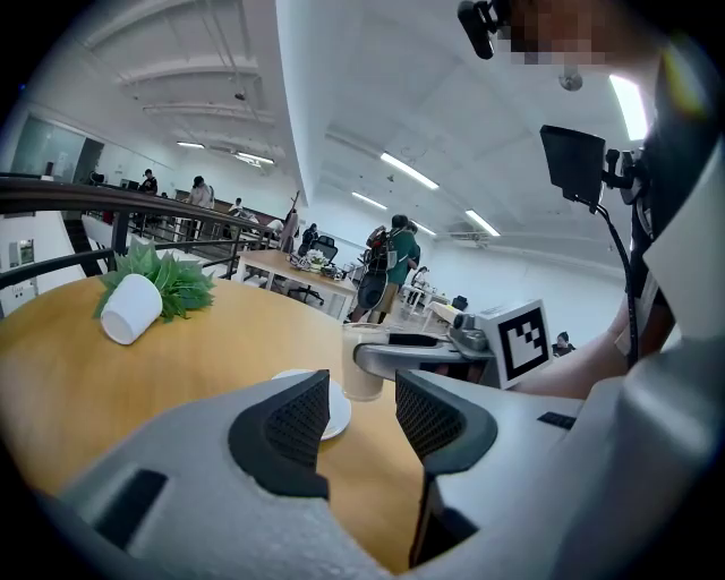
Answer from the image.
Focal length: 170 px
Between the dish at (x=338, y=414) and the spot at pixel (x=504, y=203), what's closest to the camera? dish at (x=338, y=414)
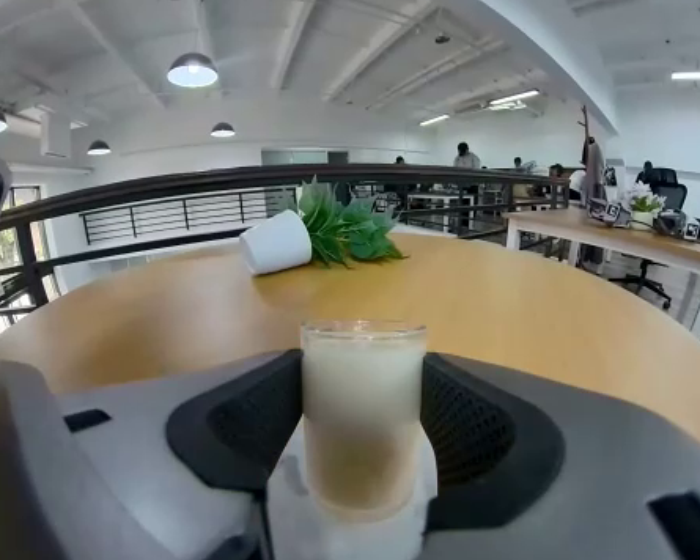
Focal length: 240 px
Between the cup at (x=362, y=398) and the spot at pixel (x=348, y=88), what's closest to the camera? cup at (x=362, y=398)
